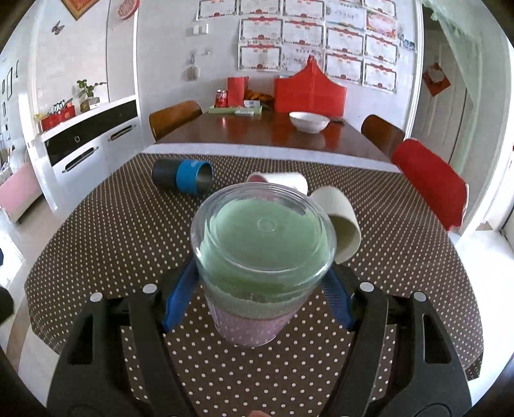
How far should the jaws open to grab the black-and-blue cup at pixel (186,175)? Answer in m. ~0.060 meters
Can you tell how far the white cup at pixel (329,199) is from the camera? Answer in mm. ~250 millimeters
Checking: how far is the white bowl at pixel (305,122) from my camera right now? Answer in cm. ~73.2 centimeters
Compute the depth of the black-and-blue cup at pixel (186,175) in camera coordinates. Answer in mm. ~336 millimeters
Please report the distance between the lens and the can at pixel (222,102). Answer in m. ~1.103 meters
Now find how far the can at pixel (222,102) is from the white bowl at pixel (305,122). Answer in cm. ~62.4 centimeters
